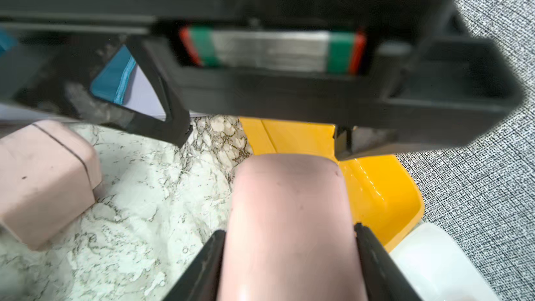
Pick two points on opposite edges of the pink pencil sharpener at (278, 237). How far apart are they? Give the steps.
True span: about 4.8 cm
Edges: (226, 237), (354, 237)
Apparent span = 354 - 226 = 128 px
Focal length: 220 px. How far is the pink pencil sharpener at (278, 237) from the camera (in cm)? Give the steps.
Distance from the camera = focal length * true span / apparent span = 220 * 4.8 / 128 = 8.2 cm
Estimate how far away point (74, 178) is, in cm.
17.2
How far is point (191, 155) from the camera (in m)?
0.311
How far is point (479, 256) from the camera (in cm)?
41.2
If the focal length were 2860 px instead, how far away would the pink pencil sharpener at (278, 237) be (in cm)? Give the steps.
Distance from the camera = focal length * true span / apparent span = 2860 * 4.8 / 128 = 107.2 cm
